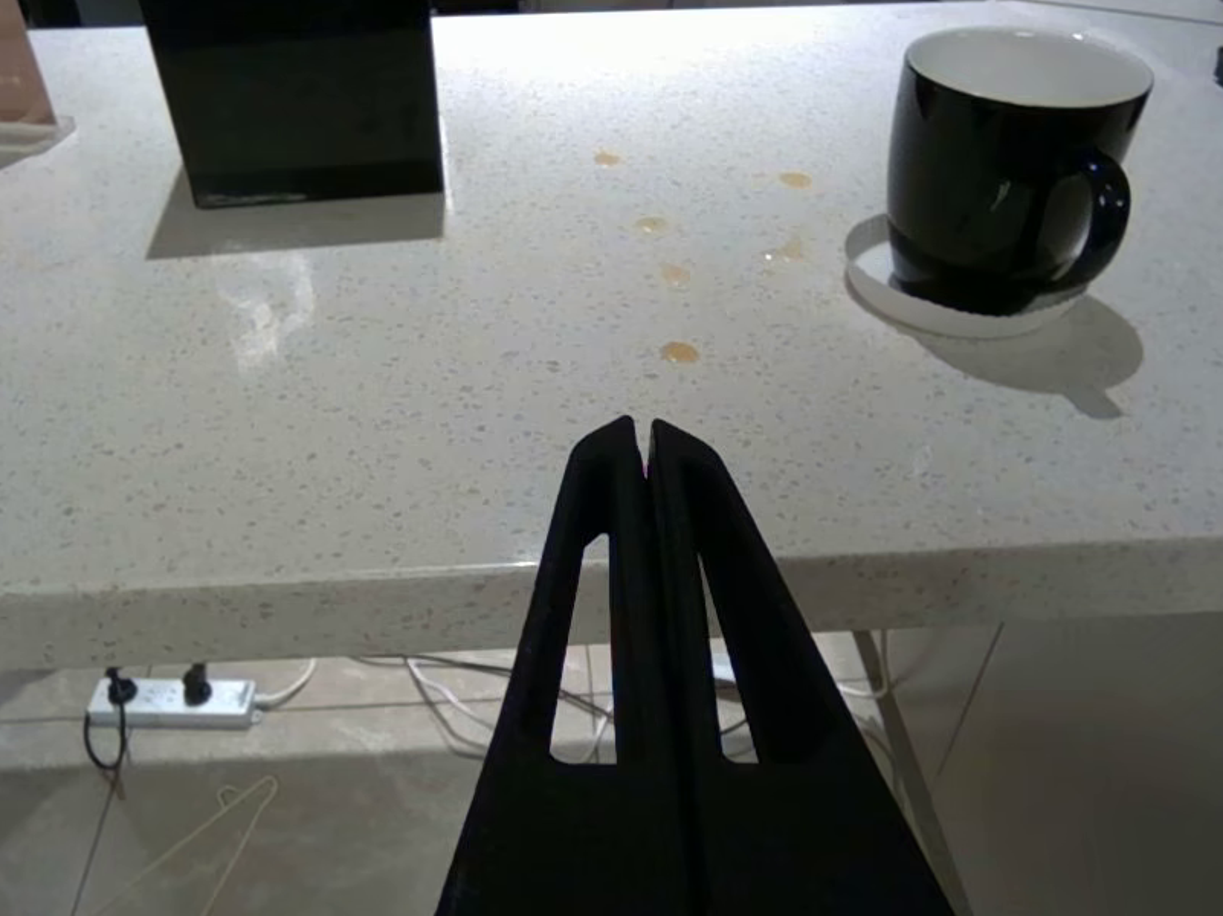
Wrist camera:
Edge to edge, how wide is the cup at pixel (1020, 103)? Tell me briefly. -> 9.1 cm
